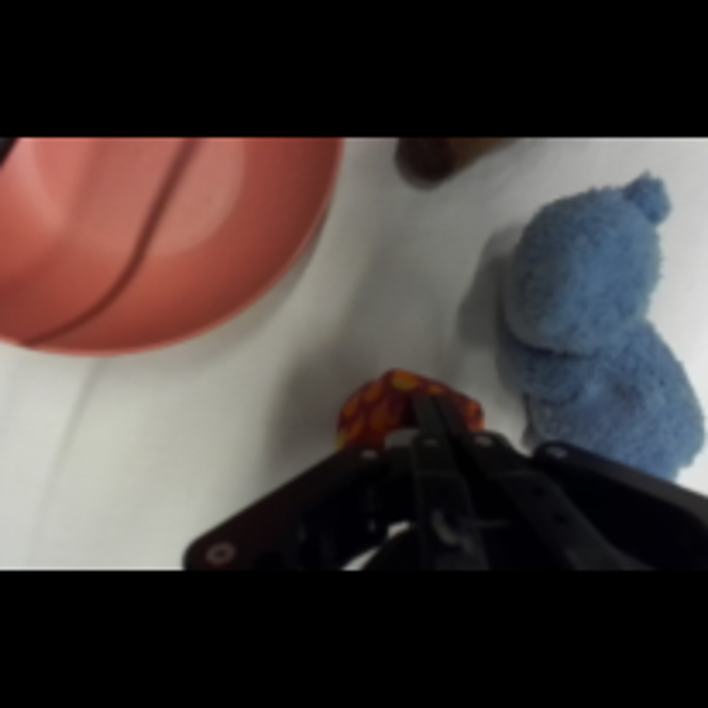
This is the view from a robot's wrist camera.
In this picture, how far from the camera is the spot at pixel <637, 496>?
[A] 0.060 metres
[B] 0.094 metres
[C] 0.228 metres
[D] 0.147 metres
[B] 0.094 metres
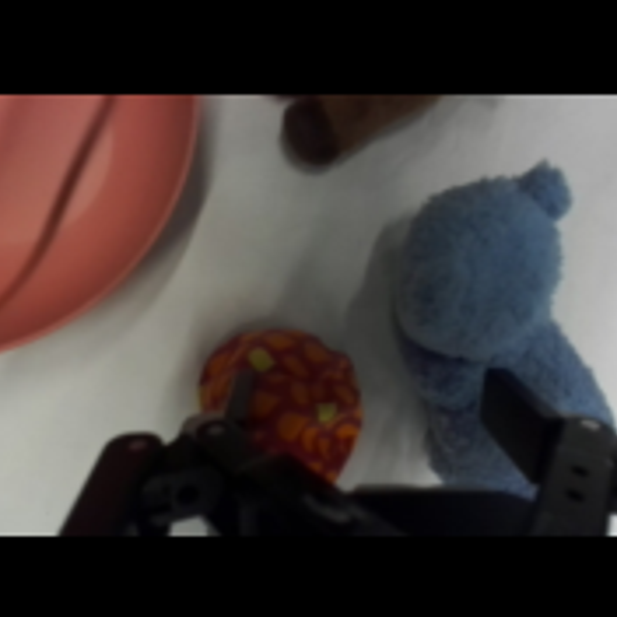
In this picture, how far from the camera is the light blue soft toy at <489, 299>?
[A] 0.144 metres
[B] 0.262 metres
[A] 0.144 metres
